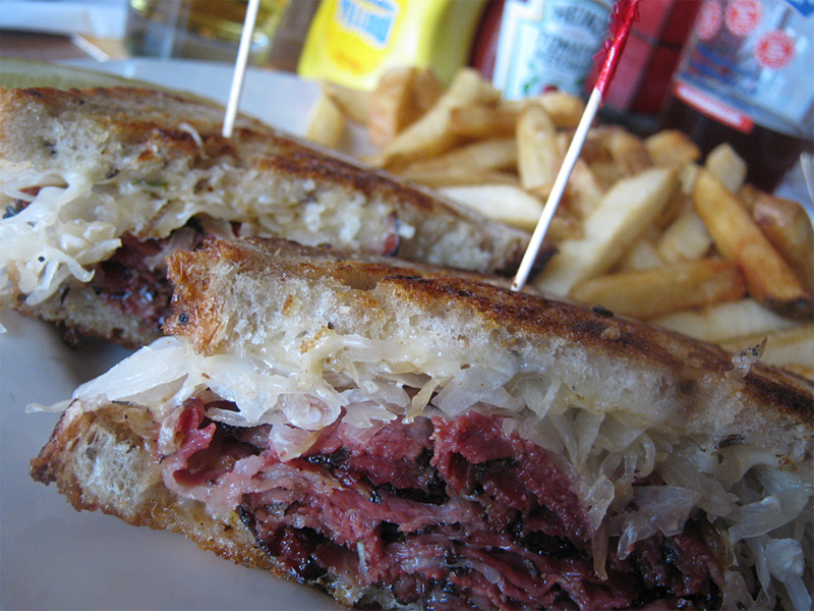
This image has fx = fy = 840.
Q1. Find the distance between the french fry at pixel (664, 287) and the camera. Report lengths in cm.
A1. Approximately 29.5 centimeters.

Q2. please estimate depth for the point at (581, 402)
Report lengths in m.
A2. Approximately 0.208 meters.

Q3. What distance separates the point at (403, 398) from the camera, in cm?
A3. Approximately 20.8 centimeters.

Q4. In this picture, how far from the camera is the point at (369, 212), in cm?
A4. Approximately 27.3 centimeters.

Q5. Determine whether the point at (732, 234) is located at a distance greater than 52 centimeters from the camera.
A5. No.

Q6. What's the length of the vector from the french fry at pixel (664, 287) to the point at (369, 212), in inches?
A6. Approximately 4.2 inches.

